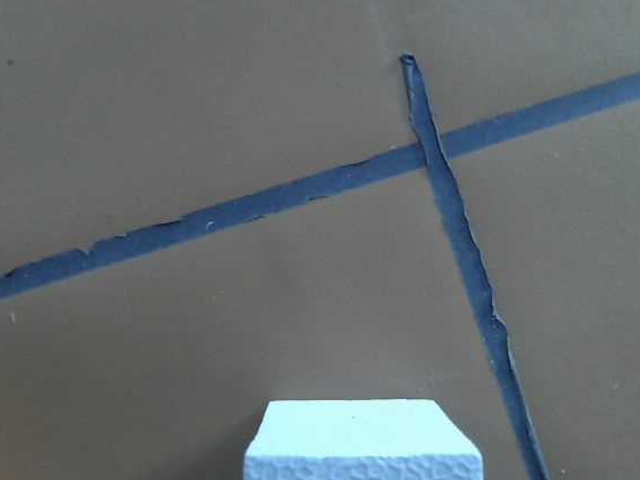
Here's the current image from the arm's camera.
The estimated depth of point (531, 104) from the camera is 0.201 metres.
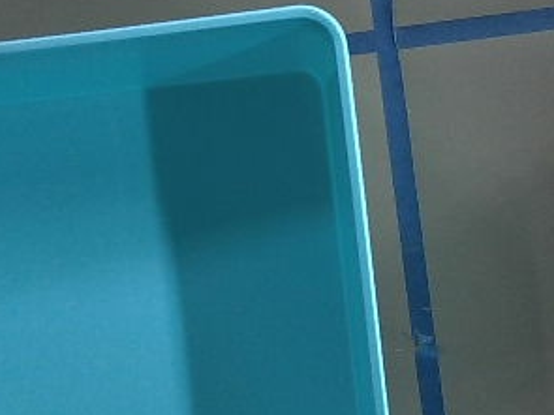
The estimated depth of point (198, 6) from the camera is 0.387 metres.
